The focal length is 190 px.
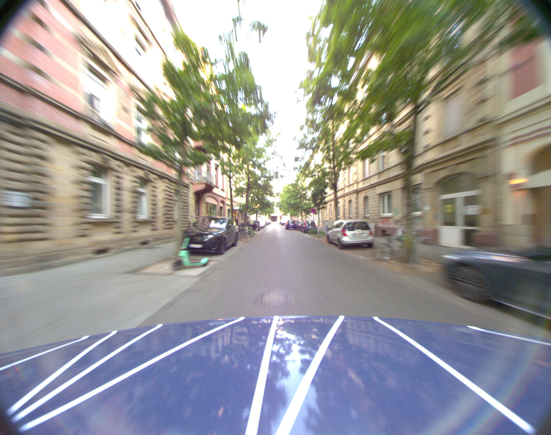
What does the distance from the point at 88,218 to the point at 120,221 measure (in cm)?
153

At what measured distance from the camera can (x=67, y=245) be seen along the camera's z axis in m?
6.19

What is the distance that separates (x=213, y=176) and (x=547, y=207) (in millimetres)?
22495

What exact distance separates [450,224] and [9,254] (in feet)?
53.9

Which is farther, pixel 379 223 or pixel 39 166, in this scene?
pixel 379 223

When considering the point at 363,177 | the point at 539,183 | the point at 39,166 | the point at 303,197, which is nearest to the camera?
the point at 39,166

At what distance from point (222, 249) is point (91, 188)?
5816 millimetres

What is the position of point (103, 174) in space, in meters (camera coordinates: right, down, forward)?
(-6.94, -1.82, 7.75)

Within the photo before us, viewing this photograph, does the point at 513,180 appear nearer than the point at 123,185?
Yes

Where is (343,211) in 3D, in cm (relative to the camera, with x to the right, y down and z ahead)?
(792, -92, 2282)

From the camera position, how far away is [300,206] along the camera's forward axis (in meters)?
30.7

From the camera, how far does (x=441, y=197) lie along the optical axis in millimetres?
9771

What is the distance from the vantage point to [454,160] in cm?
847

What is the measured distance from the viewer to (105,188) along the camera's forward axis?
25.5ft

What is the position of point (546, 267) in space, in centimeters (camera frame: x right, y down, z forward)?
(360, 64, 258)

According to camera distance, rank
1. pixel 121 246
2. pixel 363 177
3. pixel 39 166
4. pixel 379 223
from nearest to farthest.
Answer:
1. pixel 39 166
2. pixel 121 246
3. pixel 379 223
4. pixel 363 177

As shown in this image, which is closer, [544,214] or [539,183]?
[539,183]

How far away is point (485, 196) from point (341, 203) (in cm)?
1651

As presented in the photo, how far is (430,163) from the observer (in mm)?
9992

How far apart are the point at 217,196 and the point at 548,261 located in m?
23.1

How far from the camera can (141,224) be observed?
9.64 metres

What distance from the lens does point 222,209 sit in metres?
26.6

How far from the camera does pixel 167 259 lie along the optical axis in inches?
338
